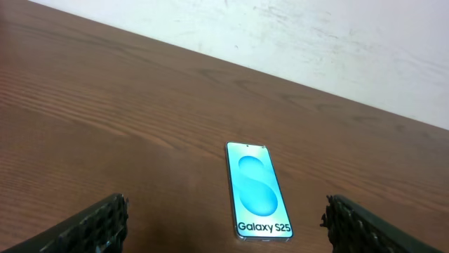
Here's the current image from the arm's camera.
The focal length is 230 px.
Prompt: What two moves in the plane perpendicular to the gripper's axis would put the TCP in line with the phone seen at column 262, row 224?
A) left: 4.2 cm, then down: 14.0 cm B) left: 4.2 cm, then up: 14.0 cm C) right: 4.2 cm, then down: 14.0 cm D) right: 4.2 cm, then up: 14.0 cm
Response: C) right: 4.2 cm, then down: 14.0 cm

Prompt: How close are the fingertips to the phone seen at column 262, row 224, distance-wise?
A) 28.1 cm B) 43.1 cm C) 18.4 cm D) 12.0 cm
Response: C) 18.4 cm

